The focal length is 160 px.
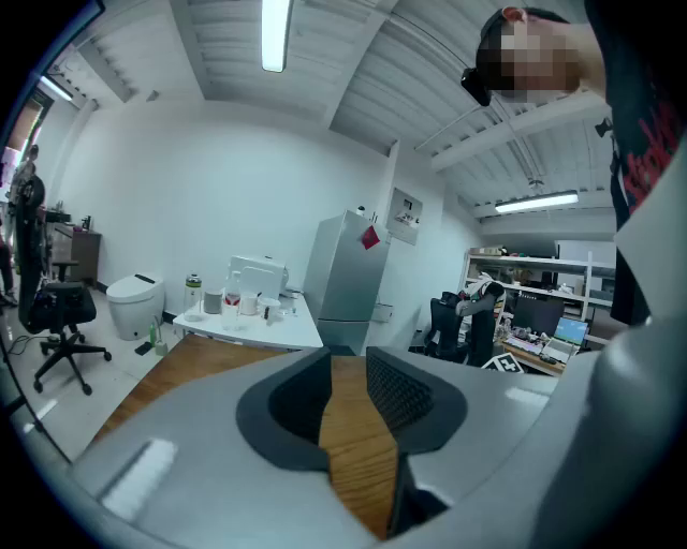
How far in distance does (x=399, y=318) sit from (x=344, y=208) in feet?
5.059

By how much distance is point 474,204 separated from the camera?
2.666 meters

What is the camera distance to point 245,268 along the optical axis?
2.641 feet

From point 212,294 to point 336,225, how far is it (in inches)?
38.14

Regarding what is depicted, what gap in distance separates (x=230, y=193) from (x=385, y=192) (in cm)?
178.4

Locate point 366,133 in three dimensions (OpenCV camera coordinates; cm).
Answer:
(29.9, -195.8, 185.5)

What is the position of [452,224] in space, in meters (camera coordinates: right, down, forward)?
(1.837, -0.823, 2.429)

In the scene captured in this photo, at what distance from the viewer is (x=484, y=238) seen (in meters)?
2.951

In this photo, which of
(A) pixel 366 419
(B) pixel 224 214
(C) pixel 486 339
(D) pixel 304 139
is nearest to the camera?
(A) pixel 366 419

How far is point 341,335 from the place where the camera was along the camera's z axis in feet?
4.269

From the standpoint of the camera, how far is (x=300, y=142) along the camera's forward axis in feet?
5.182

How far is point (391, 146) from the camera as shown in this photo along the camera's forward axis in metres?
2.007

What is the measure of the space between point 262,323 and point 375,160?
229.0cm

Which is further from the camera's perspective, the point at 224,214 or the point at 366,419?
the point at 224,214

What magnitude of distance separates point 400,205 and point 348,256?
3.807 ft

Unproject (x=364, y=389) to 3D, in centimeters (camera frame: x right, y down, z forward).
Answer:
(6.3, 38.5, 46.1)

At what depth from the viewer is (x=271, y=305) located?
0.716 meters

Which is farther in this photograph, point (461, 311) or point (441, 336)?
point (441, 336)

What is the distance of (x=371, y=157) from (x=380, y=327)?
88.12 inches

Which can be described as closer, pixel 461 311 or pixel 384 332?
pixel 461 311

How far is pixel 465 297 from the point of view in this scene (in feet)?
3.639

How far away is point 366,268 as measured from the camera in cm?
133.5

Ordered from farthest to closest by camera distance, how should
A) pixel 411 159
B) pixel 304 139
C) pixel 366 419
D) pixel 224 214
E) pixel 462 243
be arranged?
pixel 462 243
pixel 411 159
pixel 304 139
pixel 224 214
pixel 366 419
